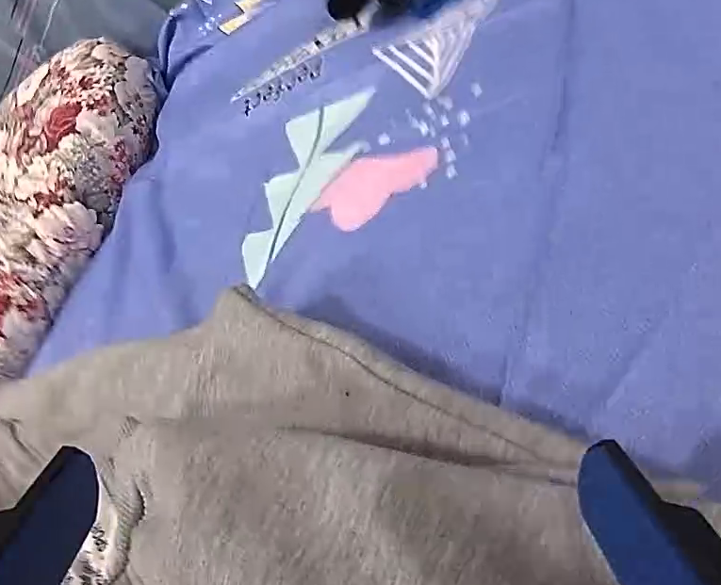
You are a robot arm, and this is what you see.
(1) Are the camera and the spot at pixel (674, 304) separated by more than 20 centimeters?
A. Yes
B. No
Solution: B
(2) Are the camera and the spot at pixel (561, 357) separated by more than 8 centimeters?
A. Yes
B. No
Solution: A
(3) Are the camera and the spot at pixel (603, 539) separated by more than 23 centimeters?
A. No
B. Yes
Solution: A
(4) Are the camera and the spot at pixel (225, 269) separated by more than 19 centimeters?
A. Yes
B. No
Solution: A
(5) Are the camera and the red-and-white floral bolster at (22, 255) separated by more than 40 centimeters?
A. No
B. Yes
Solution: B
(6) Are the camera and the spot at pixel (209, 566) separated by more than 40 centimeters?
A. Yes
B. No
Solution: B
